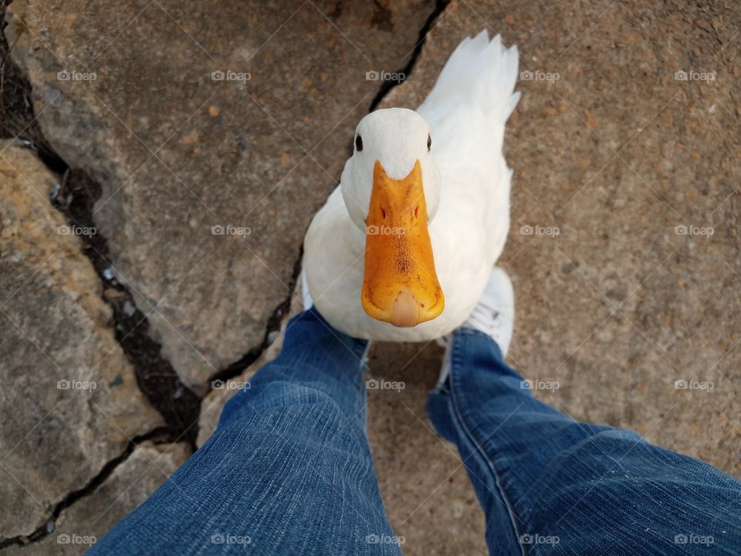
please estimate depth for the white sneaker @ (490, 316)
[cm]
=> 70.2 centimetres
